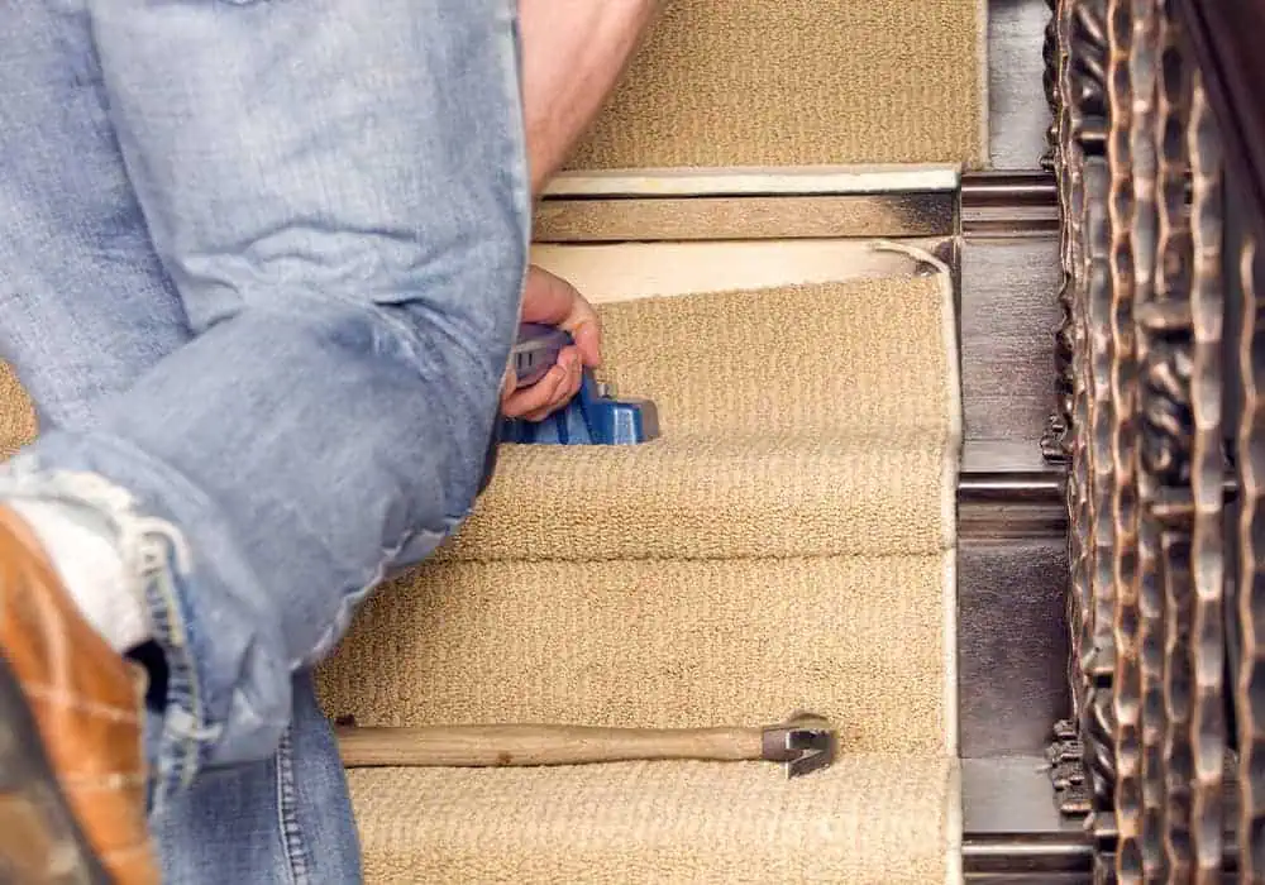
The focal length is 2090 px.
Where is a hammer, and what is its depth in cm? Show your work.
Location: (587, 744)
Edges: (340, 747), (834, 744)
Size in the image = sqrt((834 - 340)^2 + (747 - 744)^2) = 494 px
True size ≈ 34.6 cm
Distance = focal length * true size / size in the image = 2090 * 34.6 / 494 = 146.4 cm
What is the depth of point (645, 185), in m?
1.695
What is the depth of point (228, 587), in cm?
93.9
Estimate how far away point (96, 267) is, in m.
1.202
